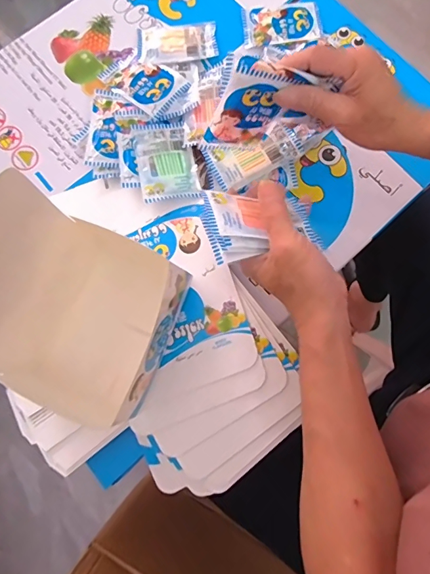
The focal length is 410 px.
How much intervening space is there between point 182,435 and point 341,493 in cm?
16.1

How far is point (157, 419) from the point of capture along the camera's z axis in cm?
42.8

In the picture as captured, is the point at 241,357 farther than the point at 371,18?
No

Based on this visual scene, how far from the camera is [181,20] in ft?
1.68

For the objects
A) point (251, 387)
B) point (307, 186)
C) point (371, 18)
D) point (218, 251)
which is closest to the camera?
point (218, 251)

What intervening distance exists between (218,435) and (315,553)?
0.13m

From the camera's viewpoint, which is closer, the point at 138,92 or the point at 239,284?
the point at 239,284

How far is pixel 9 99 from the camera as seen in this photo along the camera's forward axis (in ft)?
1.70

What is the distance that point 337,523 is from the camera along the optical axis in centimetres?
32.6

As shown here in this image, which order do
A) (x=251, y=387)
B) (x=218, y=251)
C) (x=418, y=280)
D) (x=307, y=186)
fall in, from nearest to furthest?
(x=218, y=251) → (x=251, y=387) → (x=307, y=186) → (x=418, y=280)

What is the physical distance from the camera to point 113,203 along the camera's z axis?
1.560 feet

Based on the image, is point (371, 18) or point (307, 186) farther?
point (371, 18)

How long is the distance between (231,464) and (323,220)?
27.2cm

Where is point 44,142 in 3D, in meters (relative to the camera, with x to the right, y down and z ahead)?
(-0.205, -0.179, 0.506)

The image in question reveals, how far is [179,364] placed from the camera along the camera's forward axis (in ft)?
1.41

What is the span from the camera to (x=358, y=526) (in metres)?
0.32

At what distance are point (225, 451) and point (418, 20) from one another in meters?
1.28

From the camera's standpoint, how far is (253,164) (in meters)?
0.45

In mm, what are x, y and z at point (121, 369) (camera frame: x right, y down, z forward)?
(-89, 77, 434)

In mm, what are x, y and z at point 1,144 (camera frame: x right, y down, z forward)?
(-257, -176, 510)

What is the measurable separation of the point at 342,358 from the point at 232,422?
0.14 meters

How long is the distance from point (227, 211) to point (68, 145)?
259 mm

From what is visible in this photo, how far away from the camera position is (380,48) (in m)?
0.48
